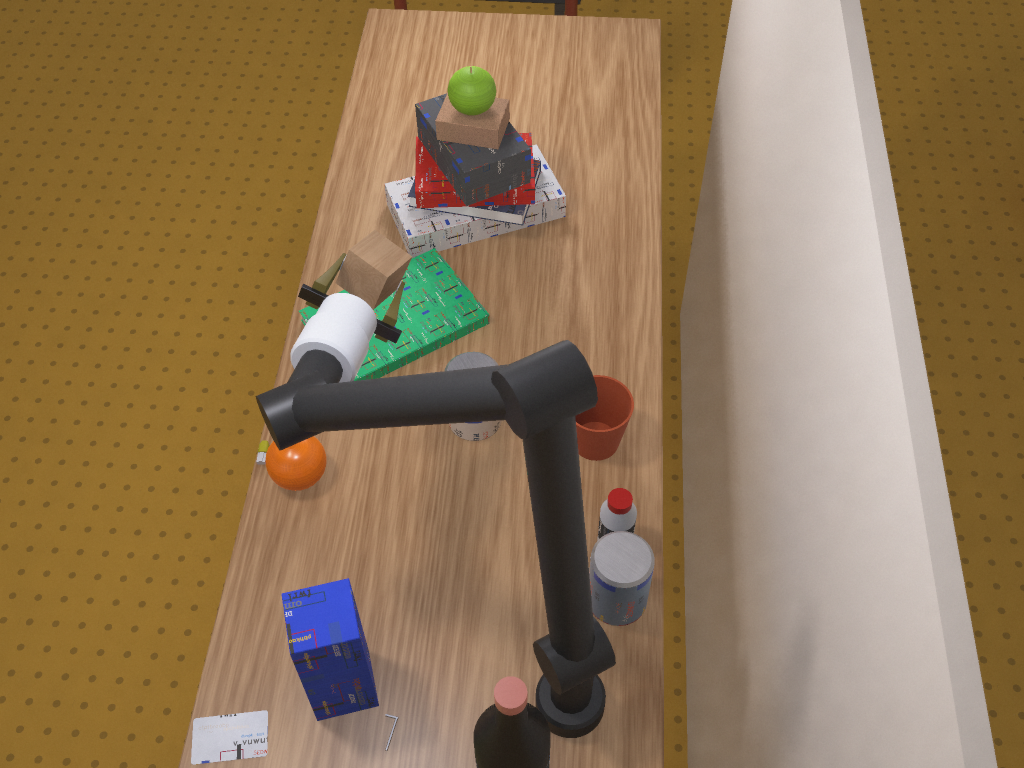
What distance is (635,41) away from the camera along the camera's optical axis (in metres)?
2.06

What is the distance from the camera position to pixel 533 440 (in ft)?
3.11

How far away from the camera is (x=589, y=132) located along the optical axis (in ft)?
6.29

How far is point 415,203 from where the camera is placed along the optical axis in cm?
174.3

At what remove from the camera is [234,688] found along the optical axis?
4.388 ft

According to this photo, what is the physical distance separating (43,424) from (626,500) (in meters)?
1.74

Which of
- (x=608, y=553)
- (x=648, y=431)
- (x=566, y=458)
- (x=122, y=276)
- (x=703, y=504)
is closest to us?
(x=566, y=458)

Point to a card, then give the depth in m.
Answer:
(229, 737), 1.302 m

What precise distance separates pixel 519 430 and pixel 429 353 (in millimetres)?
727

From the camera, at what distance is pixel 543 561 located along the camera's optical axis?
1.07 m

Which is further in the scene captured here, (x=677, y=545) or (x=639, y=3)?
(x=639, y=3)

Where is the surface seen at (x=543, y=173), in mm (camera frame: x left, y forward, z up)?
(-50, 1791, 333)

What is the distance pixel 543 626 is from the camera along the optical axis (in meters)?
1.38

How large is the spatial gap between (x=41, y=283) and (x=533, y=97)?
1.54 metres

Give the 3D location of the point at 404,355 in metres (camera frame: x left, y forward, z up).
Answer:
(0.152, 1.608, 0.040)

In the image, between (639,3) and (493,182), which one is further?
(639,3)

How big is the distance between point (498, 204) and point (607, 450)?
1.460 feet

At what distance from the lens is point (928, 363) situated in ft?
8.80

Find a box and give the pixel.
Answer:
[473,126]
